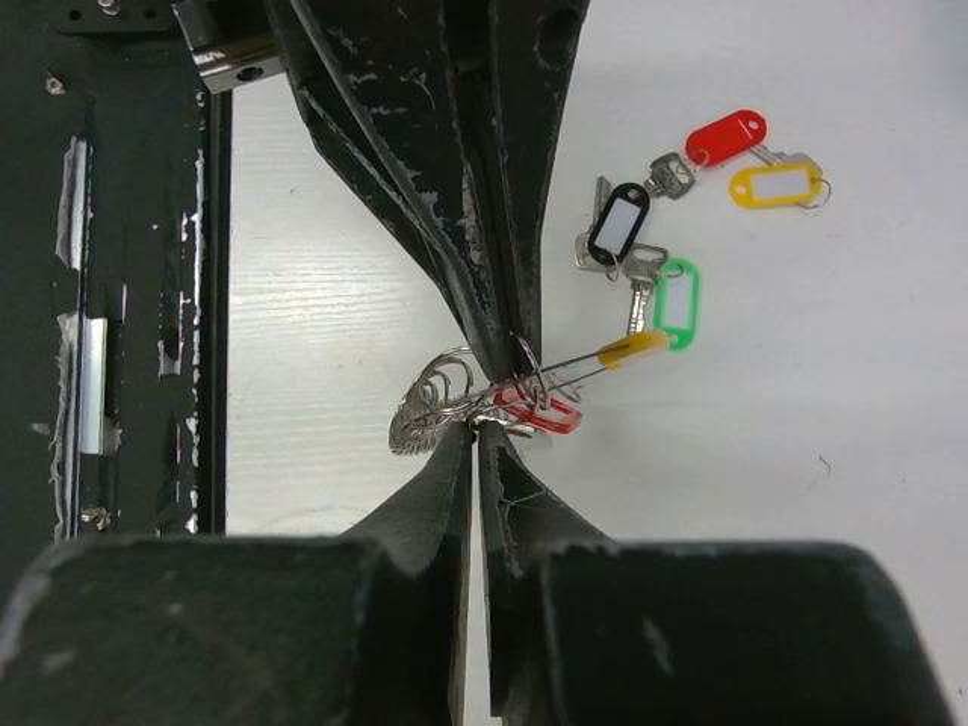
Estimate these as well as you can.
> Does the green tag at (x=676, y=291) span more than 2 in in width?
No
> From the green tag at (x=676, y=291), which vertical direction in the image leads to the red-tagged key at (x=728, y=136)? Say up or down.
Up
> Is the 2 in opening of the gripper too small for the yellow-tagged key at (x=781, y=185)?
No
